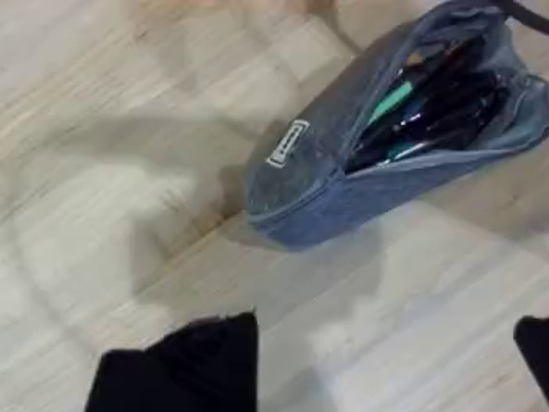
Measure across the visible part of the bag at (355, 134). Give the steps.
Real size ≈ 22.3 cm
Edges: (245, 185), (521, 60)
Apparent size = √((521 − 245)² + (185 − 60)²) = 303 px
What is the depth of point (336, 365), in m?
0.47
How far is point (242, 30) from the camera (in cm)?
42.4
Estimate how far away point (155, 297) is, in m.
0.44
